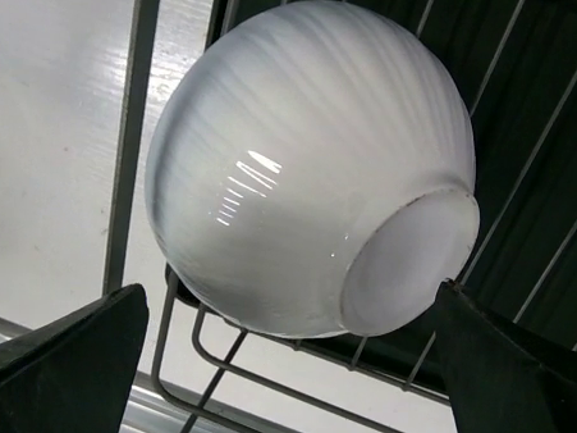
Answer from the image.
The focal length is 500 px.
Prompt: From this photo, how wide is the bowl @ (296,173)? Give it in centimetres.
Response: About 10.1 centimetres, judging by the image.

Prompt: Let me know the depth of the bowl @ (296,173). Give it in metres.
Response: Maybe 0.129 metres.

